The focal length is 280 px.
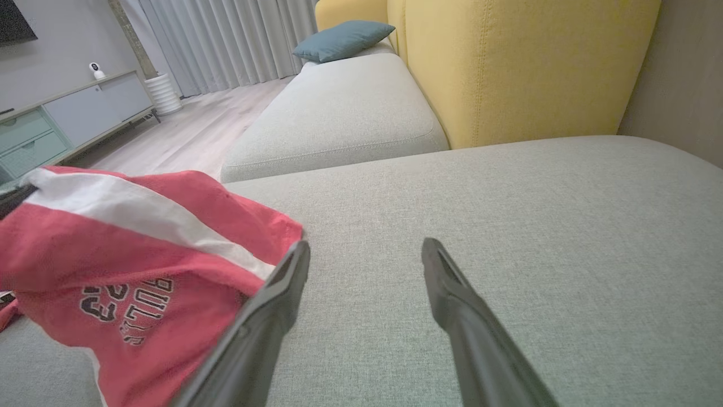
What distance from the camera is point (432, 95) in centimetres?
76.7

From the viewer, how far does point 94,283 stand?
0.175 meters

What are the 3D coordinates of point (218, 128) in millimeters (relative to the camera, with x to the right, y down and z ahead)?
(-1125, -767, 2170)

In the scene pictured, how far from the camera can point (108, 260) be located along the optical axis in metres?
0.180

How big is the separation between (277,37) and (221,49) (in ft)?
2.330

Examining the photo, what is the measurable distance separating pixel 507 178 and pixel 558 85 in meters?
0.274

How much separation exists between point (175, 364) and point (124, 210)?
11.0cm

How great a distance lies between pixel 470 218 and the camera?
11.60 inches

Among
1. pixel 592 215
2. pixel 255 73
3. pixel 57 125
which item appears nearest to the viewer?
pixel 592 215

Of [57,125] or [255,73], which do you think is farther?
[255,73]

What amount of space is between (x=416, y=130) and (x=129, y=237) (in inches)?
22.46

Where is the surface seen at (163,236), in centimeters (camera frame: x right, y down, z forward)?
(-14.6, 0.7, 20.2)

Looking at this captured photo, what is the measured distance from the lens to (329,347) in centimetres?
21.6

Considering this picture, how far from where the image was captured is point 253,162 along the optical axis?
0.649 meters

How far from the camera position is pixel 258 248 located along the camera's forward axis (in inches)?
10.02

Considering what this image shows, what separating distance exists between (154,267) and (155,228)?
0.028 meters

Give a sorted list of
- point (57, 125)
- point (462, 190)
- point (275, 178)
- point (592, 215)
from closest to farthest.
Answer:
1. point (592, 215)
2. point (462, 190)
3. point (275, 178)
4. point (57, 125)

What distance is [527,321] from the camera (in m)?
0.205

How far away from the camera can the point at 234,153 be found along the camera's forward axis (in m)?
0.685

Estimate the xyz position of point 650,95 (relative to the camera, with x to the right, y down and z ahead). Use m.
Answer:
(0.503, -0.228, 0.456)

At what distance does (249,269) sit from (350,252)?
0.099 m
